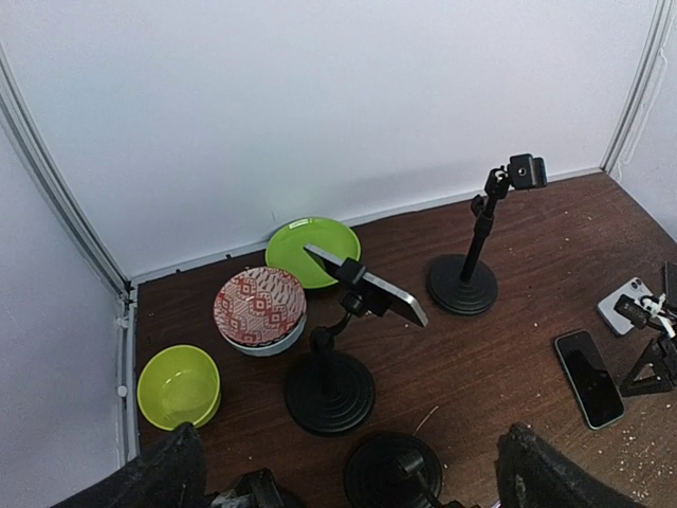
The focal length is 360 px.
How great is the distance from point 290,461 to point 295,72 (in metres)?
0.495

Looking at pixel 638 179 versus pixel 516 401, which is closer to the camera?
pixel 516 401

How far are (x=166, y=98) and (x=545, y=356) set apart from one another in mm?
629

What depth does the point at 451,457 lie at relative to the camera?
36.8cm

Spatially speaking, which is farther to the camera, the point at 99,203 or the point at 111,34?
the point at 99,203

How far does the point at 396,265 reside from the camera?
56.3cm

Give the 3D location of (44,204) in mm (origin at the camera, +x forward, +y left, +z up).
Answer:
(375, 431, 86)

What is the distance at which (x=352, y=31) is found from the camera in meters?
0.408

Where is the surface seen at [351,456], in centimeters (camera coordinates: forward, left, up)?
(36.6, -0.4, -21.8)

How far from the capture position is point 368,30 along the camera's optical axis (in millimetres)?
413

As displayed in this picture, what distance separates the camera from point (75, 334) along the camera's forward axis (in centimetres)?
39.8

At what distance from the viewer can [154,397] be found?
1.280 ft

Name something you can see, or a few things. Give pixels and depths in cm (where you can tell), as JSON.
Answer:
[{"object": "green bowl", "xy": [181, 384], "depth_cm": 41.9}, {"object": "red patterned bowl", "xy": [259, 307], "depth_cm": 47.9}, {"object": "green plate", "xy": [293, 245], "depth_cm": 58.8}, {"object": "small black tripod", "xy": [651, 370]}, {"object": "tilted phone", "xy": [370, 287], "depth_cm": 33.4}]

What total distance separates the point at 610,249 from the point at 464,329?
0.387 meters

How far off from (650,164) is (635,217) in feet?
0.596

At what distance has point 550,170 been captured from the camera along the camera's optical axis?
0.740 meters

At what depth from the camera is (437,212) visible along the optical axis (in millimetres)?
643

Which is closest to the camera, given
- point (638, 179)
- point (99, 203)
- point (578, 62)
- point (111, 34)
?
point (111, 34)
